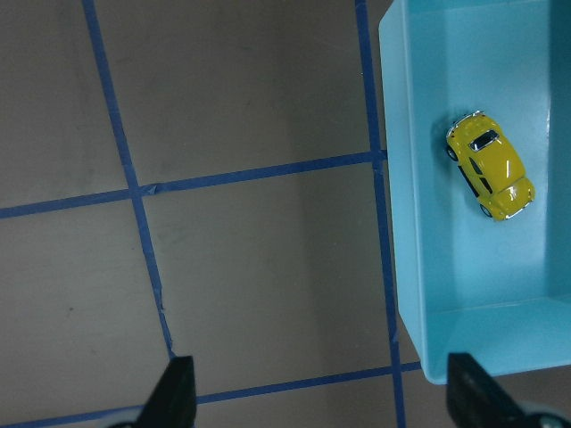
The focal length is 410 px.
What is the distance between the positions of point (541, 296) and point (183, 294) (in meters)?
0.380

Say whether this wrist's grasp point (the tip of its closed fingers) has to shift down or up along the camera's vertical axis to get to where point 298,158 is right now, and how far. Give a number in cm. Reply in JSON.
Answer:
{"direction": "up", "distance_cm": 11.2}

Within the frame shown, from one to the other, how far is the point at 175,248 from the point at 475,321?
314 millimetres

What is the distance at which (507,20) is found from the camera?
377 millimetres

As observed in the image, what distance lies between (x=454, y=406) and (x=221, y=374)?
1.175 feet

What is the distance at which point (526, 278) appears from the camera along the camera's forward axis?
0.438 m

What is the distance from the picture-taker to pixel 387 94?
36.8cm

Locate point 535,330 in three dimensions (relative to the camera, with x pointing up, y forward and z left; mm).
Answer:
(-112, 397, -239)

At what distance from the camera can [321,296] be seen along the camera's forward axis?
17.22 inches

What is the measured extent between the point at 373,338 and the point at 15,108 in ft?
1.383

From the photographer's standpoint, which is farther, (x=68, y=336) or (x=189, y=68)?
(x=68, y=336)

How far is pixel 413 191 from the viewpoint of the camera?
12.35 inches

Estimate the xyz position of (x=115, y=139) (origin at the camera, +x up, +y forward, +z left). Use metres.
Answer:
(0.070, 0.391, 0.162)

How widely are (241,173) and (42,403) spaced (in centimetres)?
34.0

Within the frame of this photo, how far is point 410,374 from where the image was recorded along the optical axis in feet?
1.522

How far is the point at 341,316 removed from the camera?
1.455ft

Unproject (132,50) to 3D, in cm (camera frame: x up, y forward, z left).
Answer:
(14.8, 37.3, 13.9)

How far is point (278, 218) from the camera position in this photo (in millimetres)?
416

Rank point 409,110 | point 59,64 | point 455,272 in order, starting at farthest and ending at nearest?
point 455,272 → point 59,64 → point 409,110

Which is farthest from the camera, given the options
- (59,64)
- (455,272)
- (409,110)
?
(455,272)

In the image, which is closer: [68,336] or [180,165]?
[180,165]

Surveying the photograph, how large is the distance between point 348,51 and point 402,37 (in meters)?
0.099

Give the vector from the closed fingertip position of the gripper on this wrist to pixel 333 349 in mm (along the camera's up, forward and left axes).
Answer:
(-90, 292, -38)

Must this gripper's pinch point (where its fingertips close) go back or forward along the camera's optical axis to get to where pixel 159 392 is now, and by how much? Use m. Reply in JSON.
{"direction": "back", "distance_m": 0.040}

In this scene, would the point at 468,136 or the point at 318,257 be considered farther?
the point at 318,257

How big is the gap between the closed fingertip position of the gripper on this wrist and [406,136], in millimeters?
208

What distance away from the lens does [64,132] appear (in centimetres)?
38.8
